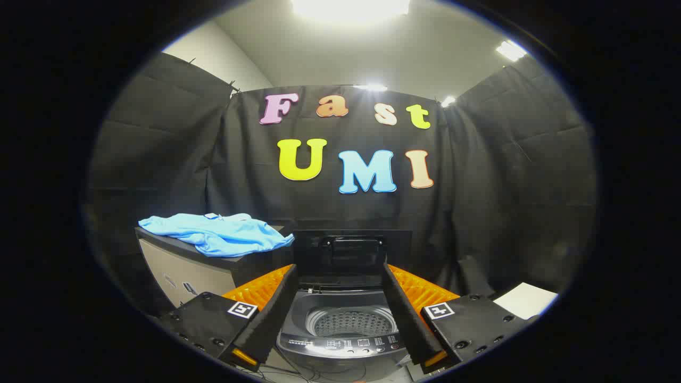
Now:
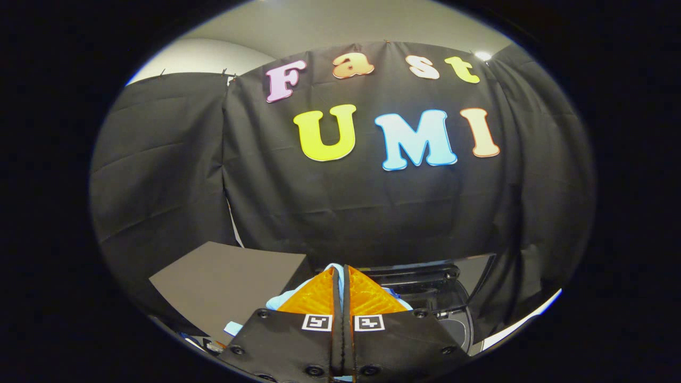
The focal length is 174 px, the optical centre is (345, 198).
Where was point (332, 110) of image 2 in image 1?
[308, 142]
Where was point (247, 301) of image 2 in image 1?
hidden
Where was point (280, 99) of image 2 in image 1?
[271, 123]
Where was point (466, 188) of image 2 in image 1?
[403, 210]
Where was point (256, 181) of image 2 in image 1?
[235, 186]
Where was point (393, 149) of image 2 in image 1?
[349, 177]
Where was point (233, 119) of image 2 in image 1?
[228, 130]
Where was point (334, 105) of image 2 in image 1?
[311, 137]
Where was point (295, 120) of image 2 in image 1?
[278, 144]
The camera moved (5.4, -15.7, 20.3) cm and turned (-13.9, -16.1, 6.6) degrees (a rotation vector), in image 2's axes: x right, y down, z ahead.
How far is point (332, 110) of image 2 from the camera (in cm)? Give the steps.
Match in image 1: (308, 142)
Lens distortion: too large to triangulate
Depth ≈ 77.3 cm
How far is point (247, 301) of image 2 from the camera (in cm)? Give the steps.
Match in image 1: hidden, so can't triangulate
Depth ≈ 20.3 cm
